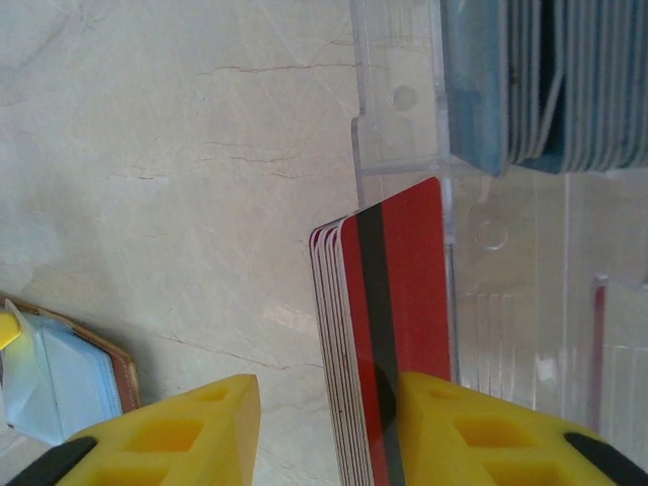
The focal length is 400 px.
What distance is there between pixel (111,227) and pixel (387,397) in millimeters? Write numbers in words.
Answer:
one hundred sixty-four millimetres
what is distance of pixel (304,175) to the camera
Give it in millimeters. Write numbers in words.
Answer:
one hundred forty-one millimetres
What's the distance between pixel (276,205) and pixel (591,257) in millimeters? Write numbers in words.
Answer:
one hundred one millimetres
